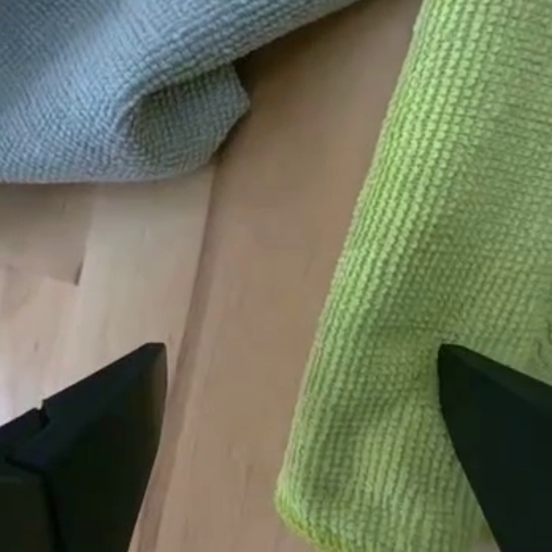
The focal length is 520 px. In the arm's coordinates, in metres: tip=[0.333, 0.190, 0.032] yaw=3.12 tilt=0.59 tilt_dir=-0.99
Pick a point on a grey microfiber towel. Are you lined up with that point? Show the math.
Grey microfiber towel: at (7, 83)
Where the gripper would land: (304, 366)
Error right in the picture: about -0.076 m
Error up in the picture: about 0.072 m
Picture right, in the arm's axes = (cos(yaw), sin(yaw)) = (cos(3.12), sin(3.12)) = (-1.000, 0.022)
Picture up, in the arm's axes = (-sin(yaw), cos(yaw)) = (-0.022, -1.000)
Move = error right * picture right + error up * picture up = -0.076 * (-1.000, 0.022) + 0.072 * (-0.022, -1.000) = (0.074, -0.074) m
Goal = tip + move = (0.333, 0.190) + (0.074, -0.074) = (0.407, 0.116) m
Length of the move = sqrt(0.074^2 + (-0.074)^2) = 0.105 m
Lined up (within 0.02 m)? 0.105 >= 0.02, so no
